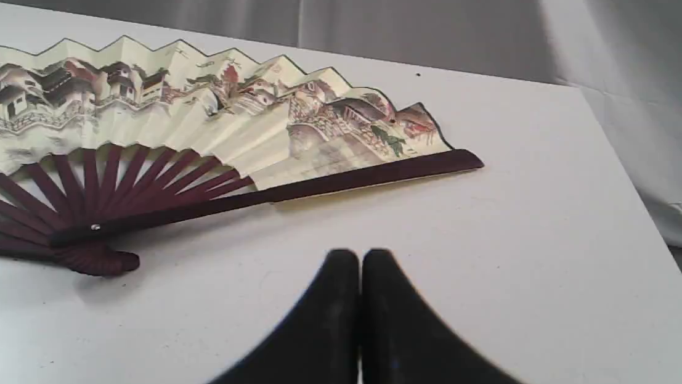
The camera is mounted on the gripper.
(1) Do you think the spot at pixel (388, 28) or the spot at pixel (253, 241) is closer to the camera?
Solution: the spot at pixel (253, 241)
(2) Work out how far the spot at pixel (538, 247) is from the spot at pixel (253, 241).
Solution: approx. 20.5 centimetres
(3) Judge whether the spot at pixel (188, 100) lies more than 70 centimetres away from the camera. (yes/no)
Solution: no
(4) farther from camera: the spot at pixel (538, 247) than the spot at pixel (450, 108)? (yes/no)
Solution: no
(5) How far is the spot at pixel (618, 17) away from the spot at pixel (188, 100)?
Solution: approx. 109.2 centimetres
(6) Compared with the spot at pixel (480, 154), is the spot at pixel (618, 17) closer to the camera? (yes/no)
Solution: no
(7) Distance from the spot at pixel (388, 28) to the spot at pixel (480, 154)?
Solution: approx. 61.2 centimetres
